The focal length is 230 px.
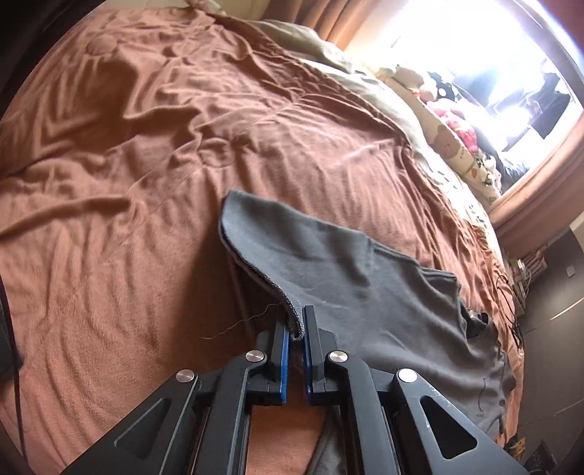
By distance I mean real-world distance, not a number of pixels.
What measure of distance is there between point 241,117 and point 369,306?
323mm

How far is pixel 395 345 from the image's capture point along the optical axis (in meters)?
0.242

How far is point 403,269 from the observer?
1.004 feet

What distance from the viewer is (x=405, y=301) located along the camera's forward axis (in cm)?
28.2

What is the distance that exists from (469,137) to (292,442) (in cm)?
164.3

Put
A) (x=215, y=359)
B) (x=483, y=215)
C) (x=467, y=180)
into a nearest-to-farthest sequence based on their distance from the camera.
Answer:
(x=215, y=359) → (x=483, y=215) → (x=467, y=180)

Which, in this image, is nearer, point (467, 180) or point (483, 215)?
point (483, 215)

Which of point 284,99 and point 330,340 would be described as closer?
point 330,340

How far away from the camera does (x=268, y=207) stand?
0.243 m

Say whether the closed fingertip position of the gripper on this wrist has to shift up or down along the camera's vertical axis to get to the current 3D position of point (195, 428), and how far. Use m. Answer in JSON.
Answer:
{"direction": "down", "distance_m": 0.023}

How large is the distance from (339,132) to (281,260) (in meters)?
0.349

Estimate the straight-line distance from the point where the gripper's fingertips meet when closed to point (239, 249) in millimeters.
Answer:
96

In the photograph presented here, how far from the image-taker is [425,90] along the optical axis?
836 millimetres

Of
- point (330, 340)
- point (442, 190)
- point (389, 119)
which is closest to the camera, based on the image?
point (330, 340)

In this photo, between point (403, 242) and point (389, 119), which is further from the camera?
point (389, 119)

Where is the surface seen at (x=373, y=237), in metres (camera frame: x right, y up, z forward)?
(0.117, 0.023, 0.312)

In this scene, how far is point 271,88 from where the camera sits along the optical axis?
0.396 m

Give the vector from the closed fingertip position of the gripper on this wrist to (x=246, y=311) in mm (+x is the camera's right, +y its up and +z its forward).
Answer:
(-42, -18, 63)

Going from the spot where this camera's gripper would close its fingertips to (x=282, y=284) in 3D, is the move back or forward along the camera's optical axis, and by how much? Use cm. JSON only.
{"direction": "forward", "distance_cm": 9.2}

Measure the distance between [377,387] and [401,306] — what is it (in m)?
0.240

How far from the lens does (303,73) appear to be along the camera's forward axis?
448mm

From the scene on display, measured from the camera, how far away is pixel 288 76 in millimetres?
434

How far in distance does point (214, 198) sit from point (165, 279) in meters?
0.104

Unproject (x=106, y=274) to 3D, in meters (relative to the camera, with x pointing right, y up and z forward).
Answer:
(-0.163, -0.018, 0.144)

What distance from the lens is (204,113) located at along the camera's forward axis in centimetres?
25.5

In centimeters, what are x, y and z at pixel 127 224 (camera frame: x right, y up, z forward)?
(-16.1, 2.8, 17.3)

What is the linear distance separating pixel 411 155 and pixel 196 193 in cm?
56.7
